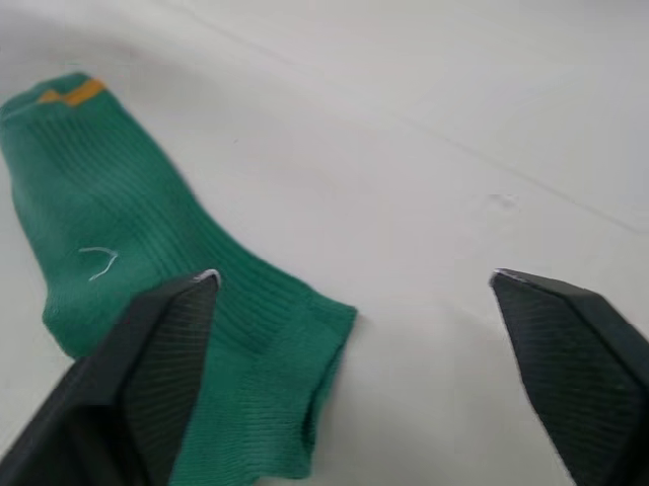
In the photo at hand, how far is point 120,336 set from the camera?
6.5cm

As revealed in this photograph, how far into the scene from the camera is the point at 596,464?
0.065 meters

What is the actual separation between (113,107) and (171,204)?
0.082 meters

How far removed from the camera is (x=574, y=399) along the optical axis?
2.75 inches

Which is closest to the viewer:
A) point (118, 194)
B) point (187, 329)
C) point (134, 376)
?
point (134, 376)

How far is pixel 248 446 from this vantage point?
0.122 m

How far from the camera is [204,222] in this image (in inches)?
6.92

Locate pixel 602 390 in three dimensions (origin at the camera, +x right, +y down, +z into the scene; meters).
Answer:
(0.045, 0.024, 0.063)

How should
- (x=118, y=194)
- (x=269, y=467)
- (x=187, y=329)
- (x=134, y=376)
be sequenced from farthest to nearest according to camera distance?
(x=118, y=194) → (x=269, y=467) → (x=187, y=329) → (x=134, y=376)

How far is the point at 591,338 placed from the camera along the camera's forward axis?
2.59 inches

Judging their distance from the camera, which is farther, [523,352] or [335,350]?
[335,350]

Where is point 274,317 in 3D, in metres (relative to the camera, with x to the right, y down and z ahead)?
(-0.018, 0.030, 0.152)

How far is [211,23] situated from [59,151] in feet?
0.556

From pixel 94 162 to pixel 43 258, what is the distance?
50mm

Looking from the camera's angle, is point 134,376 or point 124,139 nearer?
point 134,376

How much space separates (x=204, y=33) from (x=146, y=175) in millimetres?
161

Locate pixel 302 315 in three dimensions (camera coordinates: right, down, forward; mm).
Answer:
(-8, 29, 152)

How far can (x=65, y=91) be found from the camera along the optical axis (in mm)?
206

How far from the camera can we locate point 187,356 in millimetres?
79

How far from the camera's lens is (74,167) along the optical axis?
178 mm

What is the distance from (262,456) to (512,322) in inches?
3.25
